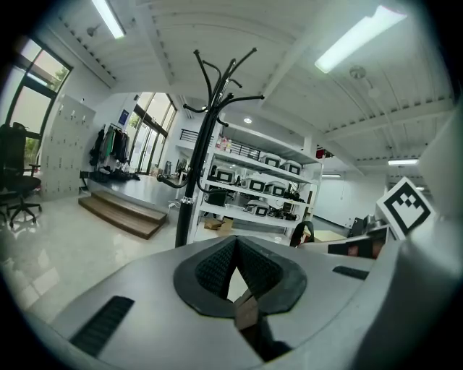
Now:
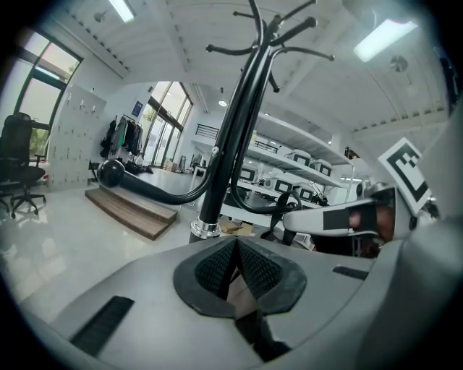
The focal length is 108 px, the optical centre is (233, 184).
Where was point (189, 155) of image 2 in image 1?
[174, 160]
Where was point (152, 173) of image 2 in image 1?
[138, 179]
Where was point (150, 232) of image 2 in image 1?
[144, 232]
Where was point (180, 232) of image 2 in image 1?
[170, 232]
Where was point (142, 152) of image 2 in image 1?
[129, 159]
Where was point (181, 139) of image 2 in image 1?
[165, 144]
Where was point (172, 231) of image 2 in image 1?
[163, 231]
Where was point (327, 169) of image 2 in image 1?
[296, 168]
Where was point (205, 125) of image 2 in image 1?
[189, 130]
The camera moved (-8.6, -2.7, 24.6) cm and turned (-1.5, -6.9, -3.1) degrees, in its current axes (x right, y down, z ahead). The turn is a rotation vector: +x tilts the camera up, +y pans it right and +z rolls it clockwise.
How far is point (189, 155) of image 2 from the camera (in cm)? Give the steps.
In image 1: (174, 160)
Lens distortion: too large to triangulate
Estimated depth ≈ 685.3 cm
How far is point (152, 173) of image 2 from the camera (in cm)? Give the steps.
In image 1: (138, 179)
Lens distortion: too large to triangulate
Estimated depth ≈ 342.4 cm
